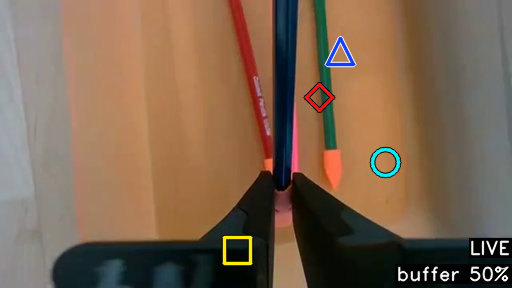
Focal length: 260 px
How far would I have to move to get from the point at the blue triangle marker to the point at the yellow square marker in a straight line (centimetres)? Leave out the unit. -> 17.0
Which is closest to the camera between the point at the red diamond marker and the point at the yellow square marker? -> point at the yellow square marker
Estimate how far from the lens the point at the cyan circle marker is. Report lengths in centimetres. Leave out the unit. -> 17.7
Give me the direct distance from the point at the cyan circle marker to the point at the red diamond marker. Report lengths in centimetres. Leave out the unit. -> 6.4
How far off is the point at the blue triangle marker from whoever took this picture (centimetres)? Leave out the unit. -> 17.5
